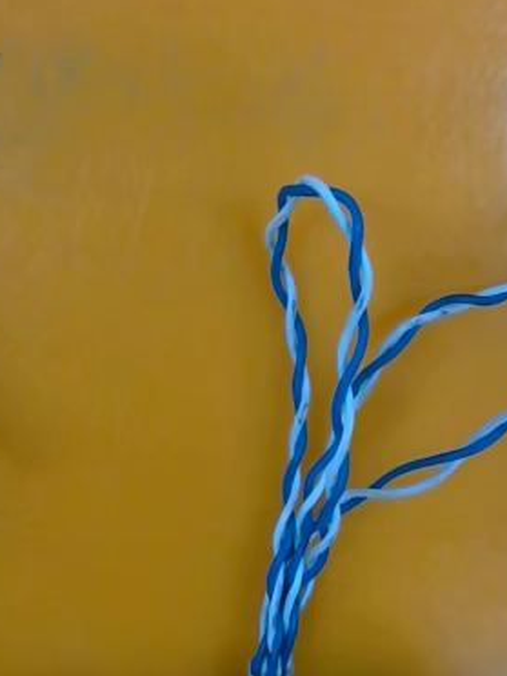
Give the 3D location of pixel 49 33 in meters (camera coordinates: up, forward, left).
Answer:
(0.035, 0.084, 0.023)

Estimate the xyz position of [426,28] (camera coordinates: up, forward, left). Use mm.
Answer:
(37, 87, -20)

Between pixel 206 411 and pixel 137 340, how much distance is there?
1.3 cm

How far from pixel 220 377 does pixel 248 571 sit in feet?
0.088

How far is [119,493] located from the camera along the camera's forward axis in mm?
92

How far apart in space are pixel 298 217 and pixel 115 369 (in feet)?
0.097

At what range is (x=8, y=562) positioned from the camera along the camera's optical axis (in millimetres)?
93

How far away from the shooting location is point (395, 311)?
0.091m

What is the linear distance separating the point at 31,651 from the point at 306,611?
38 millimetres

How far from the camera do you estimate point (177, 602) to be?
95 millimetres

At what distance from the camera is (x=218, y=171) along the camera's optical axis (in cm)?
8.8

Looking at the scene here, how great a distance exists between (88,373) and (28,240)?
1.8cm

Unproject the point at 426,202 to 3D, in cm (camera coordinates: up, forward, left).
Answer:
(1.7, 9.0, -2.1)

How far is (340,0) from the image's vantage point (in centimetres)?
8.6

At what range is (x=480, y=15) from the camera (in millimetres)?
87

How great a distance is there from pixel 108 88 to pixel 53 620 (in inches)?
2.70

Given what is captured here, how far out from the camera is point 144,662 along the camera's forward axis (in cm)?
9.6

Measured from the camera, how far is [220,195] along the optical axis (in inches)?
3.47
